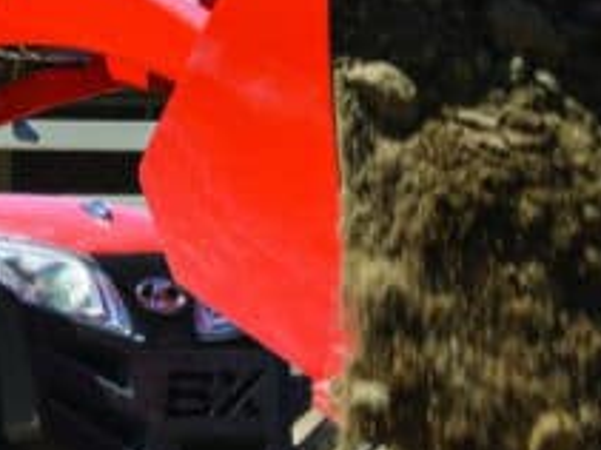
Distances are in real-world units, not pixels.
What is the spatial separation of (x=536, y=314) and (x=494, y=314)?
61mm

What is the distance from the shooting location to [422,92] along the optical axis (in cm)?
430

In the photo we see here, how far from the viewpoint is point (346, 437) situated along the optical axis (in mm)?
4053

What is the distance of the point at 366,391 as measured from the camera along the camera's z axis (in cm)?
404

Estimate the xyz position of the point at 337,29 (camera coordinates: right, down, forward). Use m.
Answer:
(0.05, -0.27, 4.25)

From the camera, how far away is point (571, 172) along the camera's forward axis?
432cm

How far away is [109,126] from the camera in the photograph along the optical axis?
14.8 m

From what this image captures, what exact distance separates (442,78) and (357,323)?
444 mm

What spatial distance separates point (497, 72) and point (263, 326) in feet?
1.77

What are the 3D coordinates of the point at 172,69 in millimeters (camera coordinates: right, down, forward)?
(-188, -228, 4426)

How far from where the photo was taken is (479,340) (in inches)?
164

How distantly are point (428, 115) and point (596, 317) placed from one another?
1.21 feet

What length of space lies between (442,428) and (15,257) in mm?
1479

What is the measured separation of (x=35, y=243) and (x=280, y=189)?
4.32 feet

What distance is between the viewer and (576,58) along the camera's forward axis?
14.8 ft

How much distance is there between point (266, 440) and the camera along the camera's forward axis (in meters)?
5.43

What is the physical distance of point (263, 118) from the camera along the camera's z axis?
13.9 feet

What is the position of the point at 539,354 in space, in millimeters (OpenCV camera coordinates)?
(329, 179, 4182)
